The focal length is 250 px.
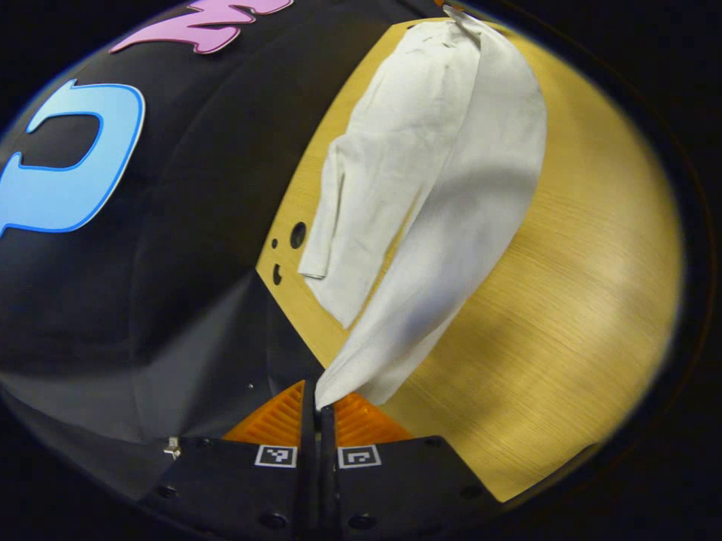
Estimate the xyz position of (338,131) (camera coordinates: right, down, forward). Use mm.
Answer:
(-30, -305, 394)

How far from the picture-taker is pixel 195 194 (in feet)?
1.023

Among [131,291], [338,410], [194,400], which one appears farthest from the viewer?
[194,400]

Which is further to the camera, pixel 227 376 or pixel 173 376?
pixel 227 376

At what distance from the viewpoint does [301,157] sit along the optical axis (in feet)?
1.468

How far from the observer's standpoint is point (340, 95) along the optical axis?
40.4 centimetres

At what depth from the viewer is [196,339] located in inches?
15.34

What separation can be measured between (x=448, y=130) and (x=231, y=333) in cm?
56.9

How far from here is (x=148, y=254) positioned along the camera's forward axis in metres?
0.282

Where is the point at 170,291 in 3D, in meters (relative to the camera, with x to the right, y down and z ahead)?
(-0.348, 0.042, 0.340)

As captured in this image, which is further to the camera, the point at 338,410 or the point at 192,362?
the point at 192,362

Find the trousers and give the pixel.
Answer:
[434, 195]

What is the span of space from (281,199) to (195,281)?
0.261 metres

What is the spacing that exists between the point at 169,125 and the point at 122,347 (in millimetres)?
469

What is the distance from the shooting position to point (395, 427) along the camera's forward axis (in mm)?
83

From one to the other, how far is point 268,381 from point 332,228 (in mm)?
417

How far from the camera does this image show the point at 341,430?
80 mm

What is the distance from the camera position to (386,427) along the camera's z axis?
8.4 cm
